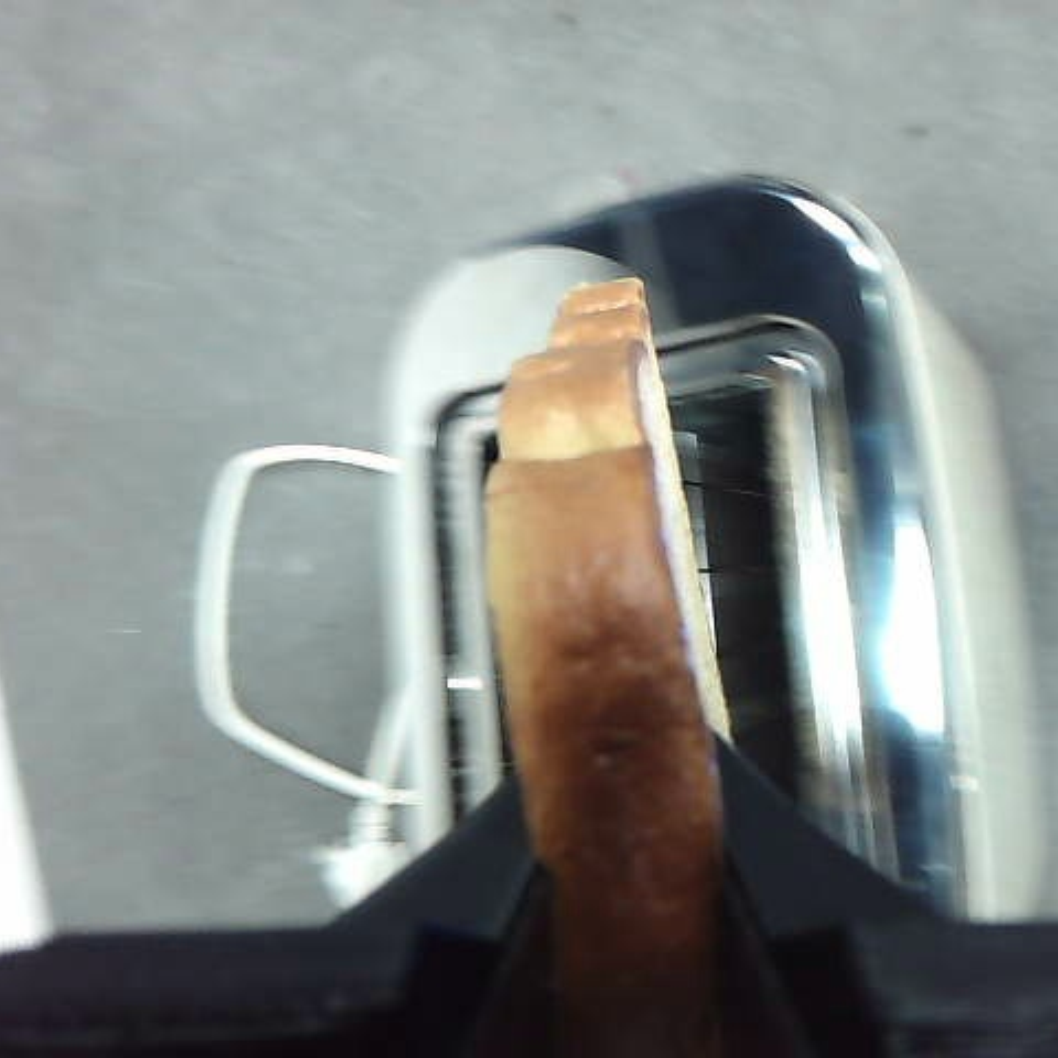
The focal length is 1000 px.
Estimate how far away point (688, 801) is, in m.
0.087
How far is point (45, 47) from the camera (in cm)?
66.2
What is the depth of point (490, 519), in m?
0.092
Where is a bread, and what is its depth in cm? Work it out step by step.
Pixel: (609, 673)
Edge pixels: (505, 692), (712, 659)
Span in pixels = sqrt((712 - 505)^2 + (692 - 659)^2) = 210 px
Physical span ≈ 1.9 cm
Depth = focal length * physical span / span in pixels = 1000 * 1.9 / 210 = 9.0 cm
